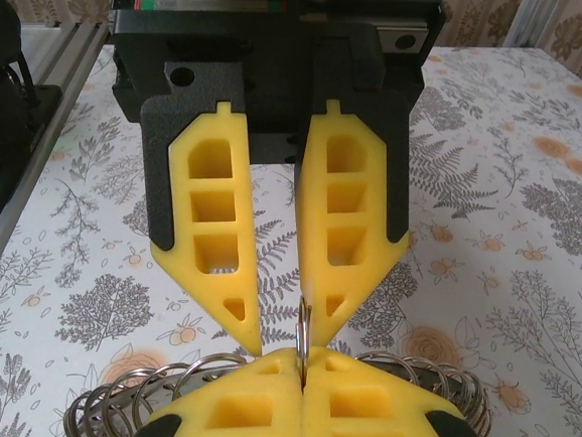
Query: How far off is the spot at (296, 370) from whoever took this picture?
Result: 7.8 centimeters
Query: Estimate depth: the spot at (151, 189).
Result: 9.8 centimeters
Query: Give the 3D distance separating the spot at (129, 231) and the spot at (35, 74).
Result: 32.5 centimeters
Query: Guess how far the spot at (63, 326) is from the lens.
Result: 26.7 centimeters
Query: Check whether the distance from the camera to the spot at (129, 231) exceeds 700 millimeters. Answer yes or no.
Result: no
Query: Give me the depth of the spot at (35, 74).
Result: 50.3 centimeters
